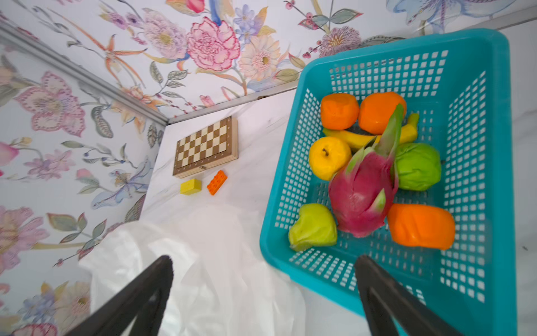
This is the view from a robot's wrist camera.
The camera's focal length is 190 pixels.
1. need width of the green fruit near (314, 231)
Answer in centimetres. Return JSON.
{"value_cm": 7.5}
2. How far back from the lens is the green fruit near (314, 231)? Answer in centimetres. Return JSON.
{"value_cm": 30.2}
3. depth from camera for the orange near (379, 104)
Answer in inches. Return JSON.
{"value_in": 12.9}
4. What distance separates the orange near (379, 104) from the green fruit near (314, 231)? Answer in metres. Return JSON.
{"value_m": 0.234}
